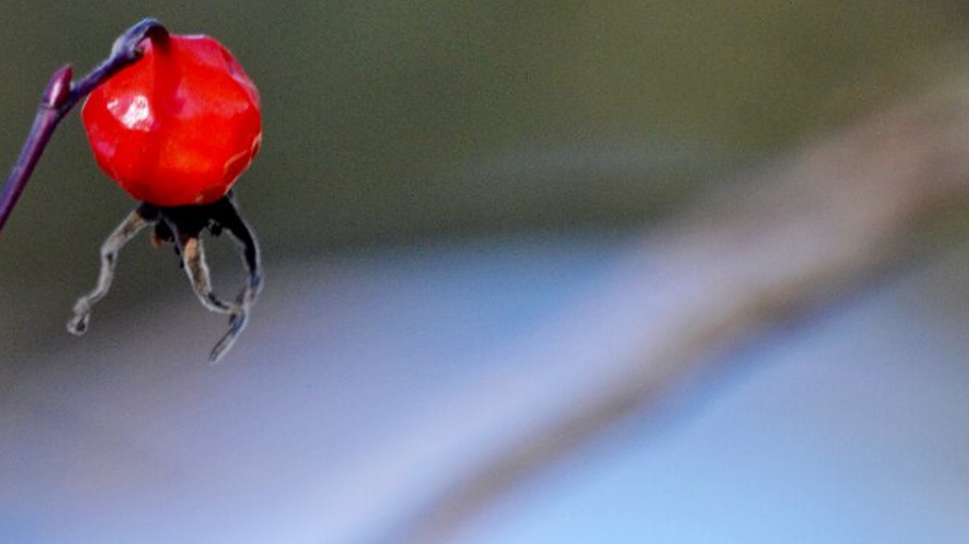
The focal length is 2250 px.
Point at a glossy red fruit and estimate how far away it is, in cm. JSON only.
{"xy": [176, 122], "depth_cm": 13.4}
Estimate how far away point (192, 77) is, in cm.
13.6
